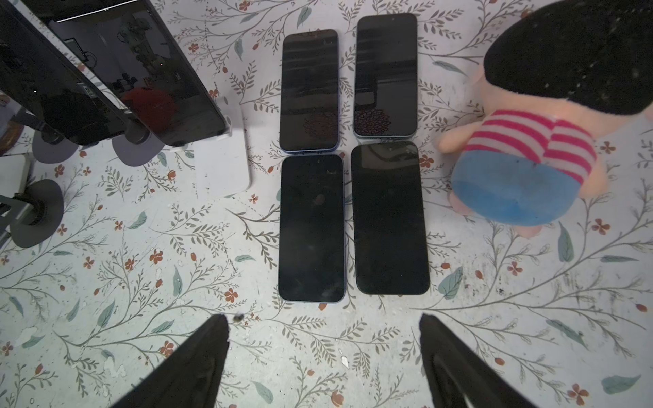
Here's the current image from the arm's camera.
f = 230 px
1. Tell me which way, left or right, the TCP should go for the black phone @ 311,217. Reply in plain English.
The lateral correction needed for the black phone @ 311,217 is to the left.
2. Alignment to the plush, two components please: lateral and vertical. Measure in centimetres. Reply in plain English.
Aiming the tool tip at the plush without moving forward requires 17.2 centimetres right and 8.5 centimetres up.
3. I need the approach-axis distance from the fingertips to the black phone @ 311,217. Measure in centimetres. Reply in plain English.
Along the gripper's pointing direction, the black phone @ 311,217 lies ahead of the fingertips by 15.0 centimetres.
4. How far in front of the end effector tip, along its axis, is the plush in centimetres? Reply in plain English.
Along the tool axis, the plush sits beyond the tool tip by 11.7 centimetres.
